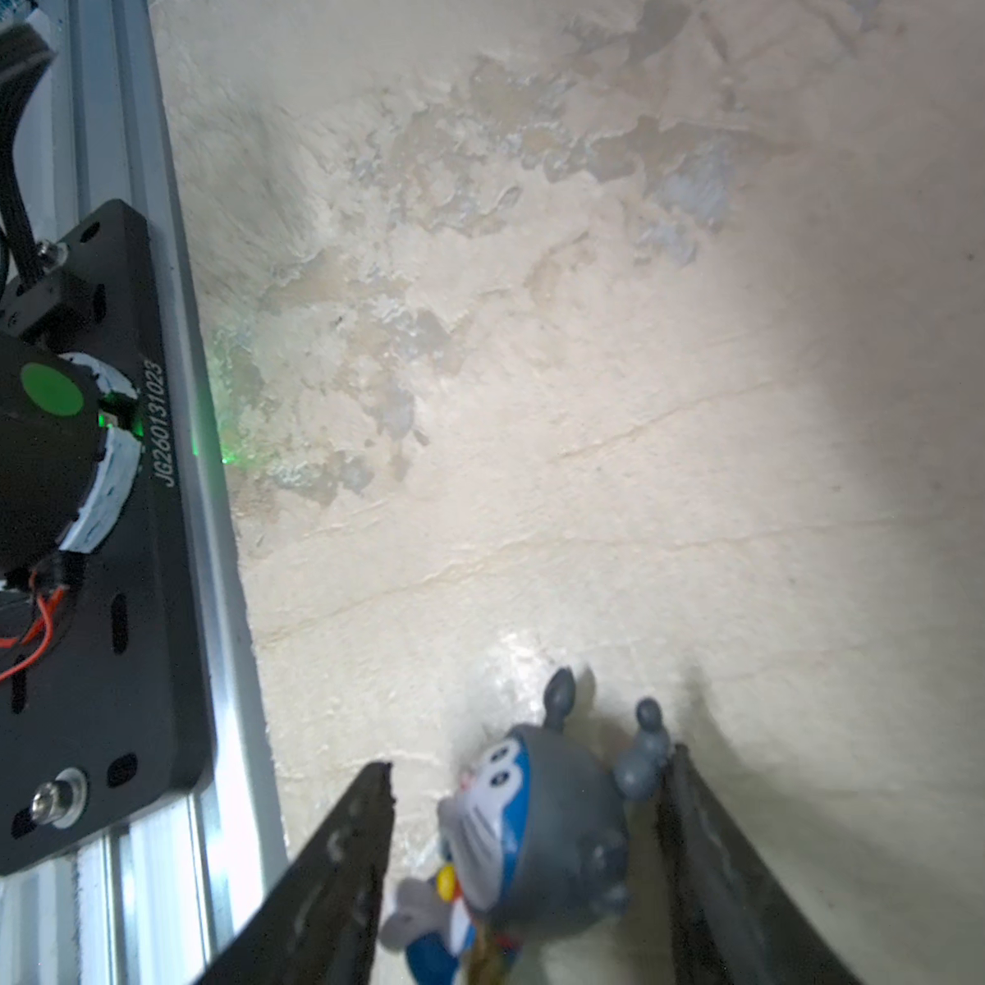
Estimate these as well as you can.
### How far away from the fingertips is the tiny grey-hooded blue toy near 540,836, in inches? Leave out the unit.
0.6

